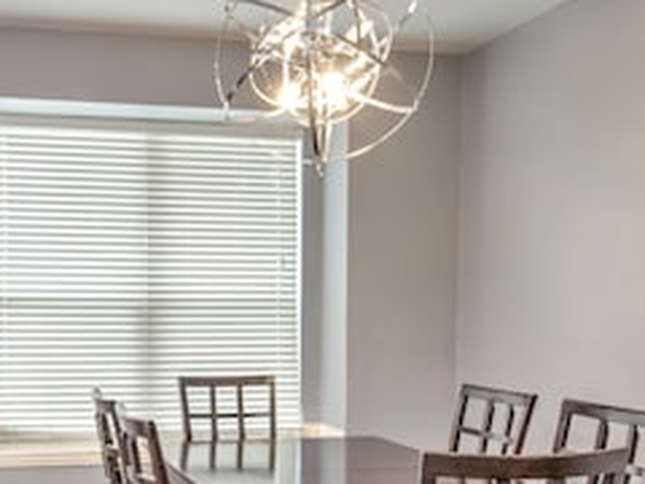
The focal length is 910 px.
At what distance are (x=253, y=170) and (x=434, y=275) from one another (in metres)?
1.09

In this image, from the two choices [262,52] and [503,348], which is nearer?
[262,52]

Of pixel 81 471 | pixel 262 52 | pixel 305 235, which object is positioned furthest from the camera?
pixel 305 235

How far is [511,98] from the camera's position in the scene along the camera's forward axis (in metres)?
4.56

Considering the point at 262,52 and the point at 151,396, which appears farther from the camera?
the point at 151,396

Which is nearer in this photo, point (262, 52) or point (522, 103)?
point (262, 52)

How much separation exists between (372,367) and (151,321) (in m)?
1.16

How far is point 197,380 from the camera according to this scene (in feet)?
12.1

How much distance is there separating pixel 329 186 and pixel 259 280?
62cm

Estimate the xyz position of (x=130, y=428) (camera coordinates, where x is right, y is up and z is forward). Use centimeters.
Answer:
(-53, -52, 243)

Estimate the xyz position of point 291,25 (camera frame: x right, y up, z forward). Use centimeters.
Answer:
(-9, 56, 248)

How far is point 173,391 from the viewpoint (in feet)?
15.1

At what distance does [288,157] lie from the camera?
493 cm

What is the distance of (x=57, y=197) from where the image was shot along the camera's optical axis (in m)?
4.47

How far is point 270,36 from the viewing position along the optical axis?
2523mm

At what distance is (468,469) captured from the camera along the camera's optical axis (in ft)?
5.90

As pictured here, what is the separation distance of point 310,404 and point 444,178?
1373 millimetres

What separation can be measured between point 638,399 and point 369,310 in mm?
1450

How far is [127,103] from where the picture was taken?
4344 millimetres

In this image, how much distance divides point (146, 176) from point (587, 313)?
2.20 meters

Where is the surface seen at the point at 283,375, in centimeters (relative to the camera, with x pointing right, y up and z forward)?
(-21, -72, 482)

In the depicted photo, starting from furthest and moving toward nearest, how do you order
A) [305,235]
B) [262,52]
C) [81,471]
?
1. [305,235]
2. [81,471]
3. [262,52]

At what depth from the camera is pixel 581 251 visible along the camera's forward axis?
13.1 feet
